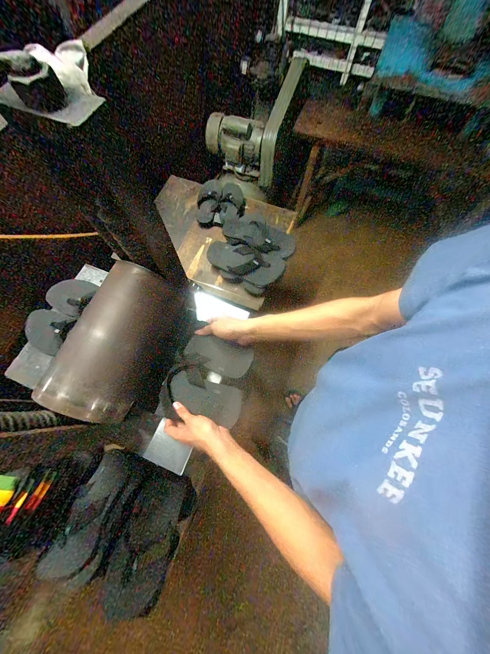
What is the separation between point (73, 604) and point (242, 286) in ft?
2.60

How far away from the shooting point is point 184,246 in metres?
1.00

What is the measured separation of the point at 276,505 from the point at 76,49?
3.688ft

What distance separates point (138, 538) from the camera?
31.8 cm

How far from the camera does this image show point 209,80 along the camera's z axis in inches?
40.18

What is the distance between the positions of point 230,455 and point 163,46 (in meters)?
1.47

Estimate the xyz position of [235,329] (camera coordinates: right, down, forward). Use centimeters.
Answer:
(-2.0, 0.5, 50.4)

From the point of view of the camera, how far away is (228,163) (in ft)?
4.25

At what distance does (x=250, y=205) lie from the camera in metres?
1.02

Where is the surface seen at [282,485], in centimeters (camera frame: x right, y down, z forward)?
(6.3, 26.4, 39.7)

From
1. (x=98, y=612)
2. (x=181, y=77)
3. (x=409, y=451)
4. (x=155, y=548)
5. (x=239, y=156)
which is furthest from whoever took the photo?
(x=239, y=156)

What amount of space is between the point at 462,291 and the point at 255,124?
1.33 meters

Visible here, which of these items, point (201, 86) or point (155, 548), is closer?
point (155, 548)

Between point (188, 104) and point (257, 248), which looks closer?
point (257, 248)

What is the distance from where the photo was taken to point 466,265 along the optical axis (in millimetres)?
233

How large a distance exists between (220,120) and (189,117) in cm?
15.4

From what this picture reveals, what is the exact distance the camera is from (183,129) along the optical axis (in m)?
1.20

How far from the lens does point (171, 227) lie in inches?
38.81

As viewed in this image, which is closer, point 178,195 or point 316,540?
point 316,540

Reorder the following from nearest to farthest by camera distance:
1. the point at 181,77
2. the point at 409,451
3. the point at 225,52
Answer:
the point at 409,451, the point at 225,52, the point at 181,77

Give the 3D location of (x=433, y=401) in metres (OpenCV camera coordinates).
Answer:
(0.152, 0.060, 0.191)

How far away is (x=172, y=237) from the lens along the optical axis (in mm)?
987

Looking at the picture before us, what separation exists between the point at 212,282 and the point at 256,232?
25.7 cm
